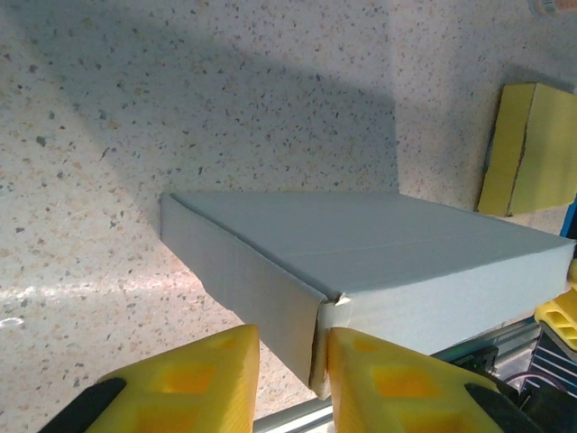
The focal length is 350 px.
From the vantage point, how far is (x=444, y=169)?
33.4cm

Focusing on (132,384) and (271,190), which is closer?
(132,384)

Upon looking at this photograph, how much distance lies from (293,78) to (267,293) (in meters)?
0.15

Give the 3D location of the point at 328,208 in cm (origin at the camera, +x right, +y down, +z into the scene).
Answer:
(2.2, -0.4, 19.3)

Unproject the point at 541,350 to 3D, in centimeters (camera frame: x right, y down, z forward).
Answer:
(48.3, 25.7, 66.3)

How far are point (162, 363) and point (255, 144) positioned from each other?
0.16m

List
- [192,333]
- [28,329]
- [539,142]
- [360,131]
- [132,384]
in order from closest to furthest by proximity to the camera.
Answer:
[132,384], [28,329], [192,333], [360,131], [539,142]

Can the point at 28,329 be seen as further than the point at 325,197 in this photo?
No

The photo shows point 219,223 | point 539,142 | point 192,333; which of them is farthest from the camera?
point 539,142

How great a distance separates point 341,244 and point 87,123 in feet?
0.41

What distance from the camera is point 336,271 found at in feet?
0.35

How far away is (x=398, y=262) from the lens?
0.12 metres

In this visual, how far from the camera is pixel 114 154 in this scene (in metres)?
0.17

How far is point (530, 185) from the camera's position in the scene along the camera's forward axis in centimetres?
37.6

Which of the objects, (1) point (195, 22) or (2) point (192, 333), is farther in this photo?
(2) point (192, 333)

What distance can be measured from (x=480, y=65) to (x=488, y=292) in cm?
27.2

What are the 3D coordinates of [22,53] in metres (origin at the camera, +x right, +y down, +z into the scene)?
(-0.106, -0.064, 0.138)

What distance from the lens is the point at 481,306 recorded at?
0.461 ft

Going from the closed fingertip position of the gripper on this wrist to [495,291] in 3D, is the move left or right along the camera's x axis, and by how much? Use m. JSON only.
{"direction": "right", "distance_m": 0.085}

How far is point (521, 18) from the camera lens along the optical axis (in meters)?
0.35

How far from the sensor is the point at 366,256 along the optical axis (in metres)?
0.12

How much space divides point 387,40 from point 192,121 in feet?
0.52

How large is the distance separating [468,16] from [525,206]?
8.19 inches

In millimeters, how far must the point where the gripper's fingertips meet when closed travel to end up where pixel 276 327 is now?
15

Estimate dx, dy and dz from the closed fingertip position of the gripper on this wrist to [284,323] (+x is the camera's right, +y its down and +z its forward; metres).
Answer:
(-0.002, -0.003, 0.010)

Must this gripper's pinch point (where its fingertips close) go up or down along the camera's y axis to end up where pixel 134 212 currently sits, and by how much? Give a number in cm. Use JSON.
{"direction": "up", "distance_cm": 3.6}

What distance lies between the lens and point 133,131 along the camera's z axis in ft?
0.55
